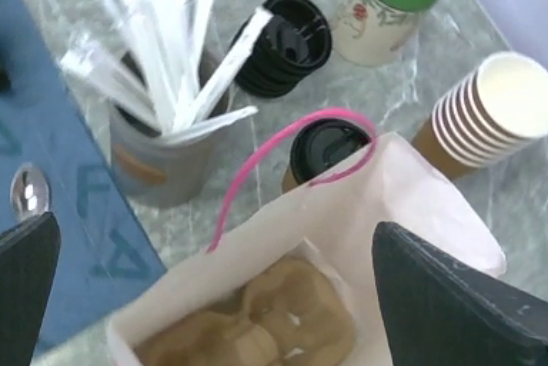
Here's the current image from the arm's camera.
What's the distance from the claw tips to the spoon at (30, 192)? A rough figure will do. 44 centimetres
